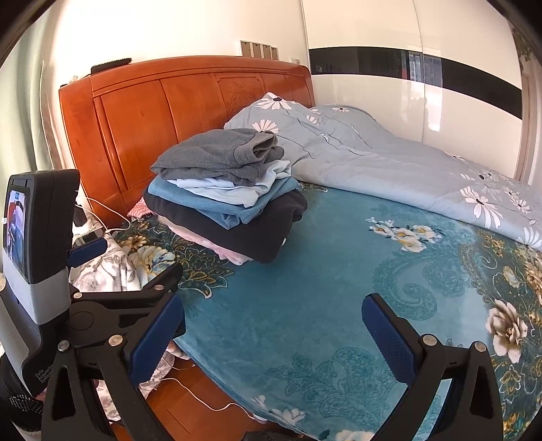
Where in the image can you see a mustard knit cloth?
I can't answer that: there isn't a mustard knit cloth in the photo.
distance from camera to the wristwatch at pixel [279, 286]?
The camera can't see the wristwatch from here.
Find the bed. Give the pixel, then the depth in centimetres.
[307, 307], 35.5 centimetres
